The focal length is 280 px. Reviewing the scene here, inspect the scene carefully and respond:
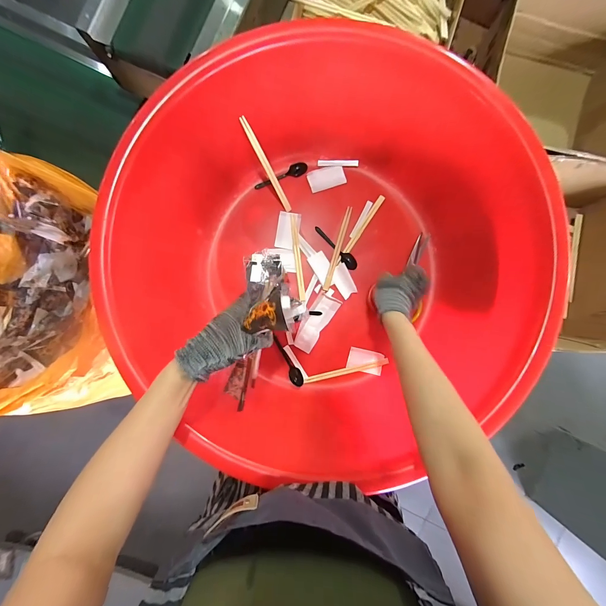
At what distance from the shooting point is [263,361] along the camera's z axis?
59.5cm

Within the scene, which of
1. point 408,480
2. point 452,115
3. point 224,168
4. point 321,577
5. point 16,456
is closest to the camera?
point 321,577

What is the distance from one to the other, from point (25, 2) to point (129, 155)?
2.107 meters

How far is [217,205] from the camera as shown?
1.925 ft

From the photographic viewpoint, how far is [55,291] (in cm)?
63.2

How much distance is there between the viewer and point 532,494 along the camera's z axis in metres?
1.318

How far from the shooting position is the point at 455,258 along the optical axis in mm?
568

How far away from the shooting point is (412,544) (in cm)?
24.4

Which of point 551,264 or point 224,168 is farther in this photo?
point 224,168

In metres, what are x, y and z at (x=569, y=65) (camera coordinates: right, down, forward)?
(0.558, -0.496, 0.576)

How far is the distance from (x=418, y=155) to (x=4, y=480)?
2.105m

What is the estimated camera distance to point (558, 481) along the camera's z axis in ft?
4.117

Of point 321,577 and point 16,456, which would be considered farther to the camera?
point 16,456

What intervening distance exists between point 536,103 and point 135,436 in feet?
3.259

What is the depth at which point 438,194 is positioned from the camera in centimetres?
56.5

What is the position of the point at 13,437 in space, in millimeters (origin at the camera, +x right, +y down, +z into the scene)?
(-1379, 642, 1315)

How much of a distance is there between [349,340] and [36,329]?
2.278 ft

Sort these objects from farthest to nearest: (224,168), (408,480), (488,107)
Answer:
(224,168), (488,107), (408,480)

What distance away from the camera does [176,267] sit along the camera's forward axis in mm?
535

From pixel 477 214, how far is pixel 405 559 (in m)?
0.530

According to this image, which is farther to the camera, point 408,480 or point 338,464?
point 338,464

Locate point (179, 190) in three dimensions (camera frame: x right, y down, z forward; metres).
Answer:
(-0.222, -0.203, 0.496)

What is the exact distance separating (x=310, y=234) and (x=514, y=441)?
1546mm
